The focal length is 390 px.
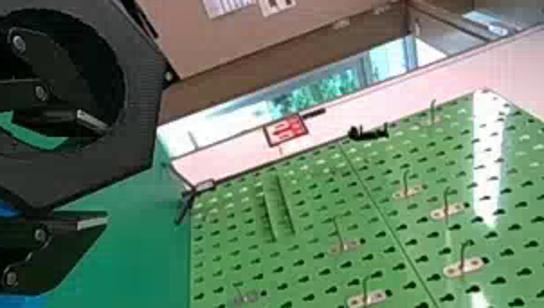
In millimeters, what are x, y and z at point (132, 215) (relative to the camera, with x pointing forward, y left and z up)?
(789, 287, -126)

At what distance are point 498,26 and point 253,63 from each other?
156.7cm

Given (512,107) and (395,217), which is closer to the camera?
(395,217)

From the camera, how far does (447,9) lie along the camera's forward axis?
8.967 feet

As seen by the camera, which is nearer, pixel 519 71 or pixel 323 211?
pixel 323 211

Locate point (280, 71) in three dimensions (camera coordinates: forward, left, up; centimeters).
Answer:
(294.5, -5.8, 61.8)

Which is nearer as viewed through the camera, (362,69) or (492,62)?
(492,62)

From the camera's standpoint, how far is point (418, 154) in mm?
1076

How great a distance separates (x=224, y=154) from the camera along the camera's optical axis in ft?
5.516

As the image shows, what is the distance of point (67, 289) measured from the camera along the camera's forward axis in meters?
0.502

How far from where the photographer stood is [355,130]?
3.478 feet

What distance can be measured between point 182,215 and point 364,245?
494 mm

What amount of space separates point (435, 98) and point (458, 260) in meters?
0.784

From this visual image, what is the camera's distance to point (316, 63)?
297.3 cm

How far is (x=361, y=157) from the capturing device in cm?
114.4

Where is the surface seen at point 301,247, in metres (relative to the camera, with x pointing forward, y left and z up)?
(0.932, -0.071, -0.226)

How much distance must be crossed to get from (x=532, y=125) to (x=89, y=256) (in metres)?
1.089

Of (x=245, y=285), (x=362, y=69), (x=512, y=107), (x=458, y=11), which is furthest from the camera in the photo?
(x=362, y=69)

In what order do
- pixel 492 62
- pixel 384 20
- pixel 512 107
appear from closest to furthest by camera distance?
pixel 512 107, pixel 492 62, pixel 384 20

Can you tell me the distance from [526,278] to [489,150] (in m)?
0.391

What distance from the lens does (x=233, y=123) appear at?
391.8 cm

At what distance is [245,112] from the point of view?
13.663 feet

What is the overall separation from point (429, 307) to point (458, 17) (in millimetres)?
2088
